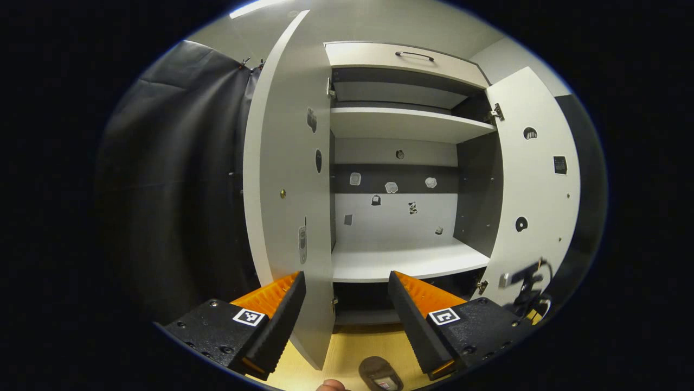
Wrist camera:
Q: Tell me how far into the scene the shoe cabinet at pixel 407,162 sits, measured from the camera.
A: 60.8 centimetres
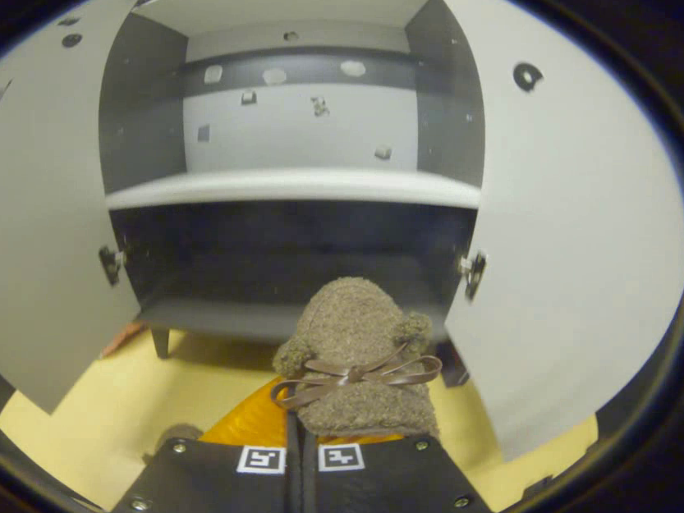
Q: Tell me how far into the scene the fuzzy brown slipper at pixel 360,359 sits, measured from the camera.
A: 12.8 centimetres
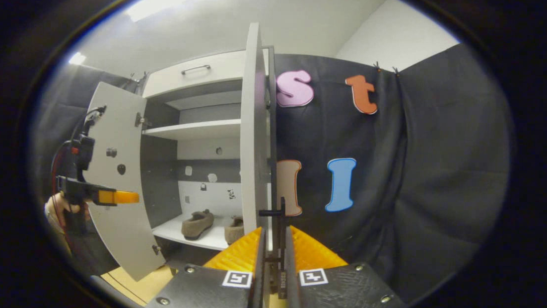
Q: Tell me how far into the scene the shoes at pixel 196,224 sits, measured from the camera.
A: 49.7 centimetres
